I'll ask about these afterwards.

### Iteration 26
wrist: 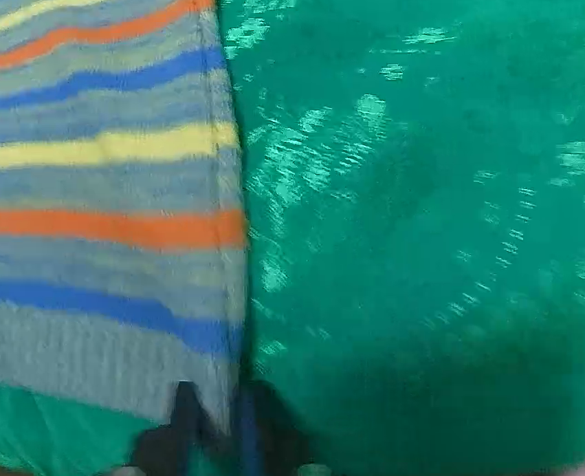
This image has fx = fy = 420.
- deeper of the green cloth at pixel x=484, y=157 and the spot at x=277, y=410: the green cloth at pixel x=484, y=157

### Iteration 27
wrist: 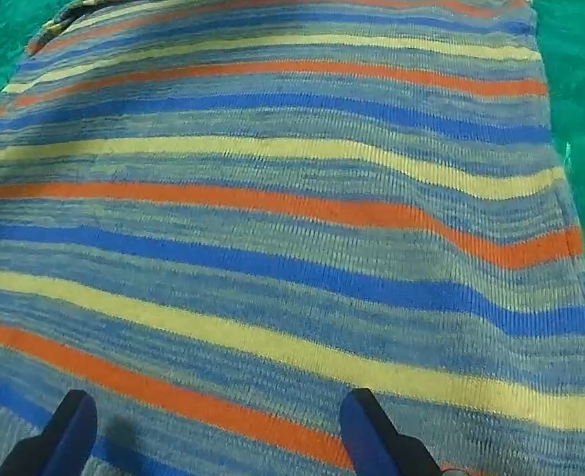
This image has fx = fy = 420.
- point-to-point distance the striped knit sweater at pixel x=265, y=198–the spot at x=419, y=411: 0.091 metres

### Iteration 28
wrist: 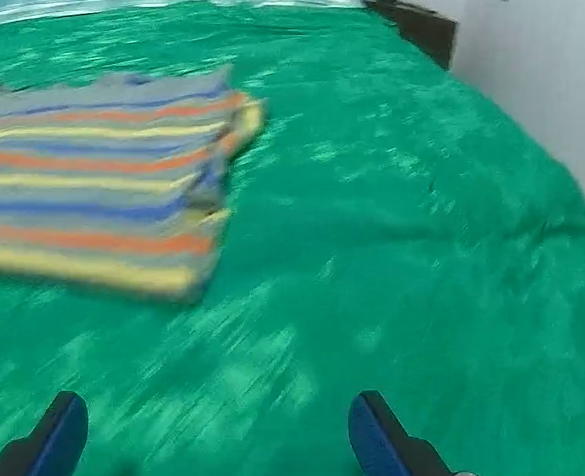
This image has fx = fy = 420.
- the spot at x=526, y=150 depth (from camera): 0.354 metres
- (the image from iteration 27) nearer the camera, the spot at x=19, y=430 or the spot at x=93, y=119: the spot at x=19, y=430

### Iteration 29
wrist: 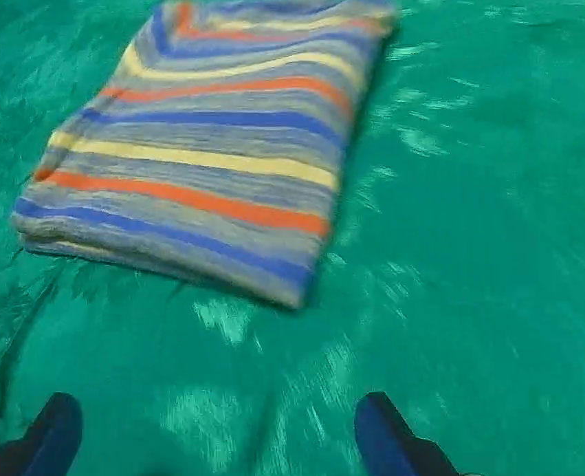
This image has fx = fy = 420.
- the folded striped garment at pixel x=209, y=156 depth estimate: 0.194 metres
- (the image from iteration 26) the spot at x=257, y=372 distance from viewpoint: 0.113 metres
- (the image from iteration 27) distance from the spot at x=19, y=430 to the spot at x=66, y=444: 0.067 metres
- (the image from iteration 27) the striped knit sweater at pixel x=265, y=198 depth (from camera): 0.157 metres
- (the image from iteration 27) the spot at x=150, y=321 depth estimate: 0.138 metres
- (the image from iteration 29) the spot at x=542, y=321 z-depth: 0.127 metres
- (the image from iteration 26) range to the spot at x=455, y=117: 0.121 metres
